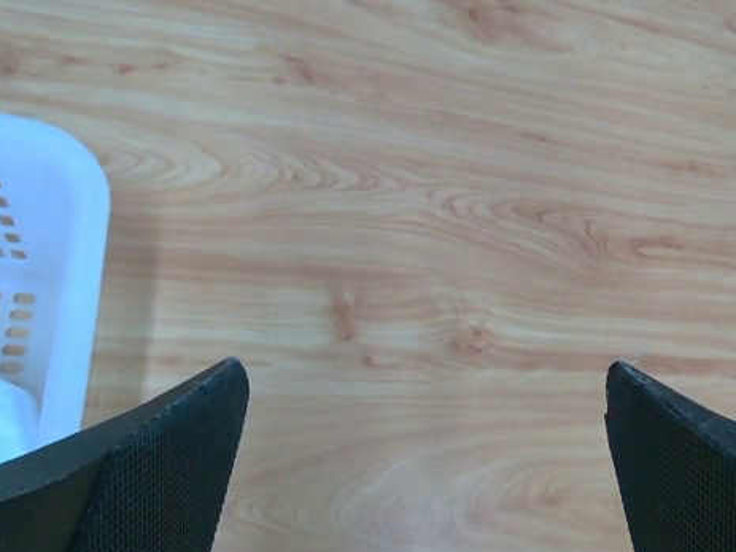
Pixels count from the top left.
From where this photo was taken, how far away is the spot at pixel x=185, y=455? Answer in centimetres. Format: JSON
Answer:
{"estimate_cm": 11.5}
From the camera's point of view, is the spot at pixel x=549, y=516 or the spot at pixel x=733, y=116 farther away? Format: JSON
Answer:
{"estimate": "spot at pixel x=733, y=116"}
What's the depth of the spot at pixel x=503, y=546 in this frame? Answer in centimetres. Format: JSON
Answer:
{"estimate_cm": 36.7}
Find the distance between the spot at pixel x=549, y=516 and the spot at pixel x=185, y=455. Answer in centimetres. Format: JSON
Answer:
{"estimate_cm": 32.6}
